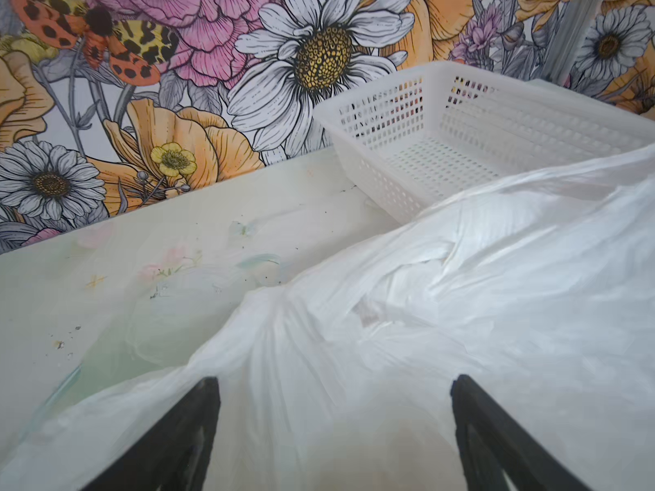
> Distance from the surface at (x=457, y=49) to the counter at (x=123, y=272)?
A: 663 millimeters
B: 1227 millimeters
A
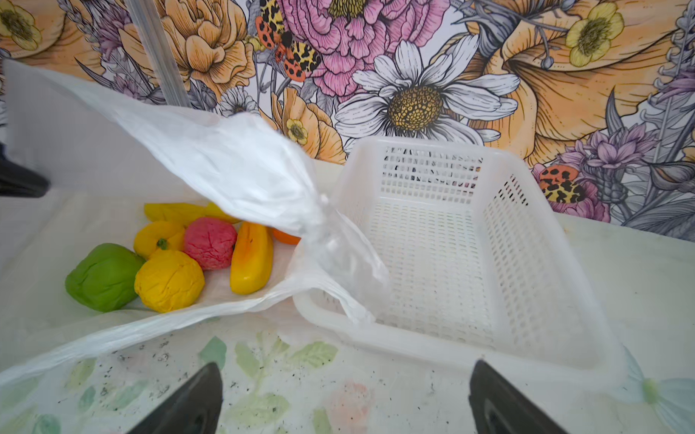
> Distance from the basket at (x=540, y=233) to the surface at (x=520, y=13)?
A: 305 millimeters
B: 518 millimeters
C: 882 millimeters
D: 1500 millimeters
A
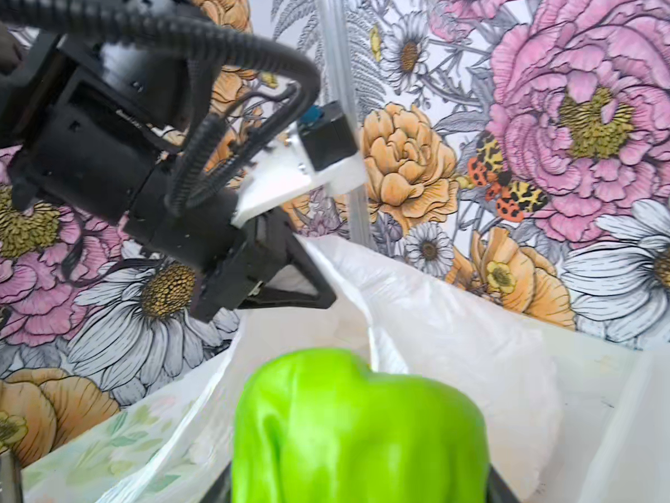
> Distance from the plastic bag at (x=447, y=326) to the green toy pepper at (x=355, y=465)?
A: 120 millimeters
B: 249 millimeters
C: 517 millimeters
B
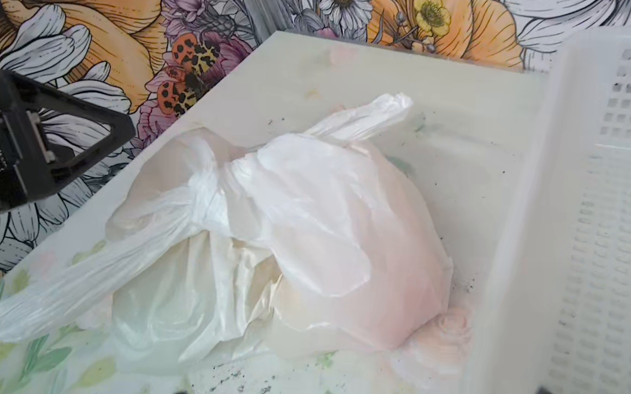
> Distance from the surface at (x=402, y=260) to the knot at (x=210, y=196)?
A: 698 millimeters
B: 327 millimeters
C: 153 millimeters
D: 72 millimeters
C
